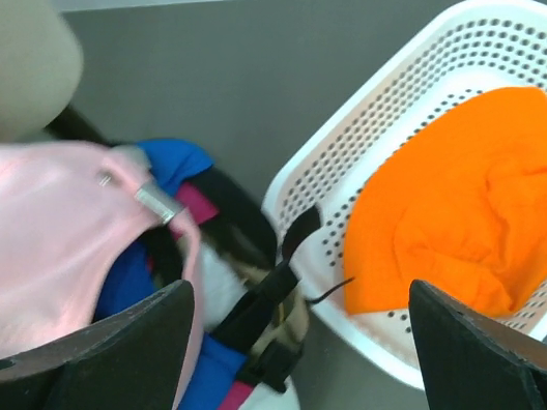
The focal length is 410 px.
To get to the white perforated plastic basket @ (365, 97), does the orange fabric bucket hat @ (466, 220) need to travel up or down in the frame?
Options: up | down
up
which way does the white perforated plastic basket @ (365, 97) need to move to get to the orange fabric bucket hat @ (466, 220)? left or right?
Options: left | right
right
